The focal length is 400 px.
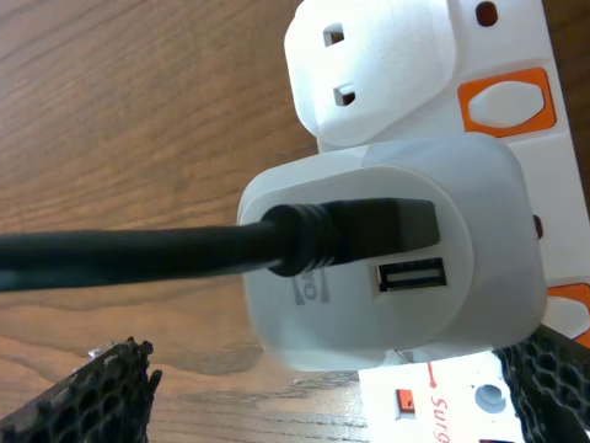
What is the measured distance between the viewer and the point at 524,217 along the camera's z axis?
70 mm

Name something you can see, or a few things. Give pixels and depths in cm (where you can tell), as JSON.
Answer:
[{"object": "white elongated power strip", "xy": [561, 185], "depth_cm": 9.4}, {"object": "orange rocker switch", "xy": [509, 101], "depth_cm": 9.6}, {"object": "white USB adapter block", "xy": [389, 265]}]

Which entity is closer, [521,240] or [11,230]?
[521,240]

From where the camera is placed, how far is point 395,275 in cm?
7.7

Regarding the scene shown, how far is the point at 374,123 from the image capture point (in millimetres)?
108

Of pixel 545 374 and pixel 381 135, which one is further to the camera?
pixel 381 135

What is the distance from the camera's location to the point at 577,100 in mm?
108

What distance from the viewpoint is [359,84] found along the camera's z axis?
10.8cm

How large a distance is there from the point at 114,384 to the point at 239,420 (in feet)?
0.36

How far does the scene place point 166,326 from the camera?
19.3cm

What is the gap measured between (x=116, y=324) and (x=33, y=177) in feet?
0.35

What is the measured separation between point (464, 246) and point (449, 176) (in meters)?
0.01

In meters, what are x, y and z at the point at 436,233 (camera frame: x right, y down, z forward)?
(0.025, 0.002, 0.069)

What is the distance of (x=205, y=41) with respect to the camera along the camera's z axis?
174 mm

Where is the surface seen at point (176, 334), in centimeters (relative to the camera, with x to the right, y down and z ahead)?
(-5.6, 5.3, 19.0)

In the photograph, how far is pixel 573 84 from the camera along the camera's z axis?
0.11 metres

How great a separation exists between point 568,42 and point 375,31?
0.06 meters

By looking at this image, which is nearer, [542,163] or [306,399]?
[542,163]
